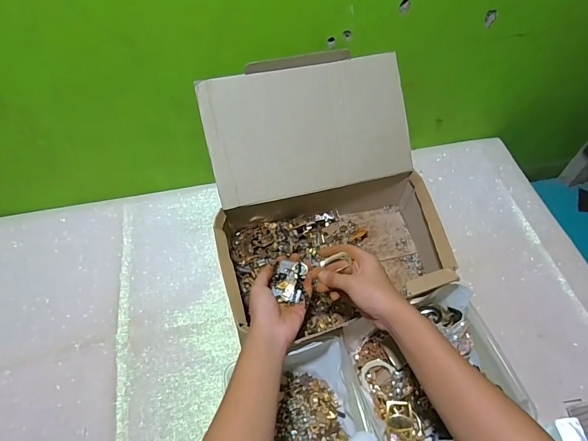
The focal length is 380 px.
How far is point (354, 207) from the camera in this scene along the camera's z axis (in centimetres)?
69.7

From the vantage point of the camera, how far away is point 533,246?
2.092 ft

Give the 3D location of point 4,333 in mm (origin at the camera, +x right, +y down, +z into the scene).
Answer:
(-431, 169, 597)

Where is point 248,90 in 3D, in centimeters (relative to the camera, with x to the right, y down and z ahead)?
(-6.7, -19.6, 57.5)

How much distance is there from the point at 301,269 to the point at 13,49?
46.5 cm

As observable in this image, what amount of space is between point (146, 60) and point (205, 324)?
39.3 cm

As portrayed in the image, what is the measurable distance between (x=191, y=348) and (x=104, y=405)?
13.1cm

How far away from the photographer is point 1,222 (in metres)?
0.717

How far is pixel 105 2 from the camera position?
0.478 m

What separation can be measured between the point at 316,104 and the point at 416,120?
246 millimetres

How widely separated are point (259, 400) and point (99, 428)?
0.282 m

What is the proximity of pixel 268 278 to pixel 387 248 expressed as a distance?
24.3cm

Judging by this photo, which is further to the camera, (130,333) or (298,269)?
(130,333)

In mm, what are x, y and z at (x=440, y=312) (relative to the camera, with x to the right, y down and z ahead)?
(212, 132, 528)

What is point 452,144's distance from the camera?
79.2cm

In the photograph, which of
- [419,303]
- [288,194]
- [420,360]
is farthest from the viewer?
[288,194]

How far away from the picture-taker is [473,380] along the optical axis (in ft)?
1.160

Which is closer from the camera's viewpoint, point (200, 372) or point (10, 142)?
point (200, 372)

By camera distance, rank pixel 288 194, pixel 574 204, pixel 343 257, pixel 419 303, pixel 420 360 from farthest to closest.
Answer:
pixel 574 204
pixel 288 194
pixel 419 303
pixel 343 257
pixel 420 360

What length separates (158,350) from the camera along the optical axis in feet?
1.881

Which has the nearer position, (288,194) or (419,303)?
(419,303)

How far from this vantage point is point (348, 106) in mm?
595

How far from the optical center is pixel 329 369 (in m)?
0.513
